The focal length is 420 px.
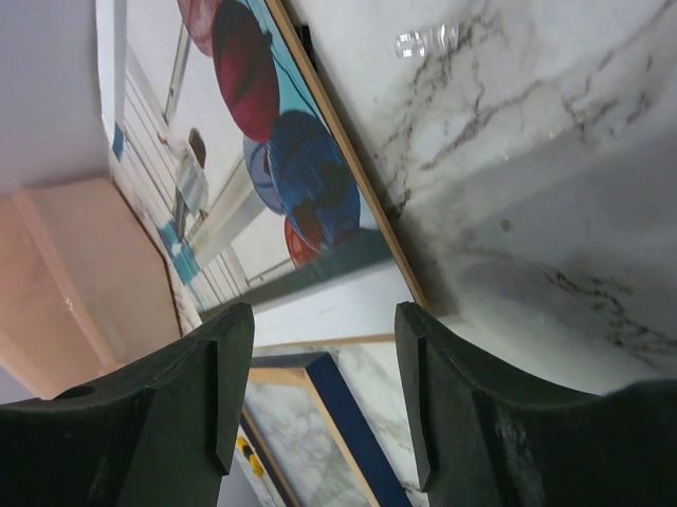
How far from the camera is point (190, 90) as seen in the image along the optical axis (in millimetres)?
251

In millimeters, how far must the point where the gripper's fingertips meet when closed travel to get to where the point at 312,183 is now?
65

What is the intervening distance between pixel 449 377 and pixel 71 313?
0.536 meters

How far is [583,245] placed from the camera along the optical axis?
4.28 inches

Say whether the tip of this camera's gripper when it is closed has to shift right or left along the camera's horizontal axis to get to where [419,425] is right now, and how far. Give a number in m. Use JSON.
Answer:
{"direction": "right", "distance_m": 0.027}

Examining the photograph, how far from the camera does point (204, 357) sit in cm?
9.5

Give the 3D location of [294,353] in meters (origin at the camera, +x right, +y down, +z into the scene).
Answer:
(-0.033, 0.070, 0.297)

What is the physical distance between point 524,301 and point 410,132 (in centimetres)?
6.6

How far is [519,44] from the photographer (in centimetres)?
10.0

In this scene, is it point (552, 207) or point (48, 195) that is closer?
point (552, 207)

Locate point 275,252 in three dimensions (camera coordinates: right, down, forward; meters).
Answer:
(-0.040, -0.002, 0.251)

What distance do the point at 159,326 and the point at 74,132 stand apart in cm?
30.0

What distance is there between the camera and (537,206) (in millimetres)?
114

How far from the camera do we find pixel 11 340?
0.467m

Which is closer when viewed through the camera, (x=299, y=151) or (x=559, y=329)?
(x=559, y=329)

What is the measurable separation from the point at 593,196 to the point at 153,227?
1.660 feet

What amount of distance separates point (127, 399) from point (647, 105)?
0.113 m

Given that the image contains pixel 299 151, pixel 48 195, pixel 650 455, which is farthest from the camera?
pixel 48 195

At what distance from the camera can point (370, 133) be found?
0.499ft

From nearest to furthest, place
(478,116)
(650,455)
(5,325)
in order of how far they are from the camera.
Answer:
(650,455) → (478,116) → (5,325)

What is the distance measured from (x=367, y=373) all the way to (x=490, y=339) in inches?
3.98

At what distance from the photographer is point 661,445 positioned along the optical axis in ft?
0.103

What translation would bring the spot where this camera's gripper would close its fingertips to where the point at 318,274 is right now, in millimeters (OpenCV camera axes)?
(-6, -10, 69)

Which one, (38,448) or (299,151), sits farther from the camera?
(299,151)

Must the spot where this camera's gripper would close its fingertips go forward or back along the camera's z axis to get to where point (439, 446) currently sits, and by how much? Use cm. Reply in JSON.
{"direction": "back", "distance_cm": 6.1}

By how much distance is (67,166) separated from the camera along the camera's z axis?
1.767 ft

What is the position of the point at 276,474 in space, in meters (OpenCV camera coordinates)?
(-0.084, 0.286, 0.537)
